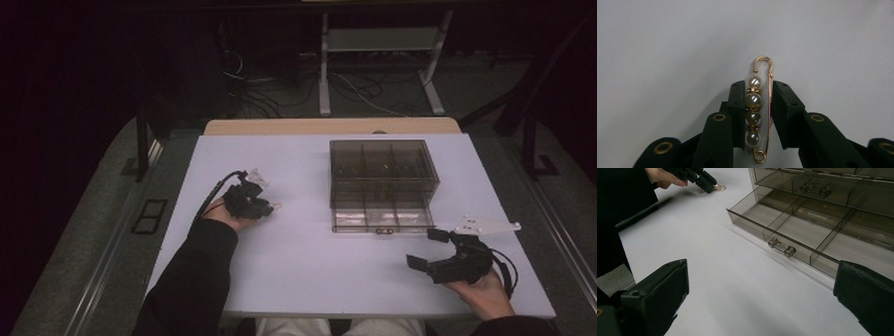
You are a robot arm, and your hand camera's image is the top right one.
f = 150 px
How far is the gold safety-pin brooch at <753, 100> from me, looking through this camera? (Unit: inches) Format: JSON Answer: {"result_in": 3.7}
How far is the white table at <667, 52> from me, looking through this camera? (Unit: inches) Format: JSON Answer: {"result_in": 5.1}
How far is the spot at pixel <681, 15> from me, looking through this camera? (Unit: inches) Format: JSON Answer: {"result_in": 5.5}
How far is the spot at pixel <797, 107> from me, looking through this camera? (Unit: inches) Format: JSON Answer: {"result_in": 2.8}
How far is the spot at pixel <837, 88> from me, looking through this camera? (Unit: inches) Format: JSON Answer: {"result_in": 4.7}
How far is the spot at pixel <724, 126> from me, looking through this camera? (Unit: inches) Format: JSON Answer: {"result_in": 2.6}
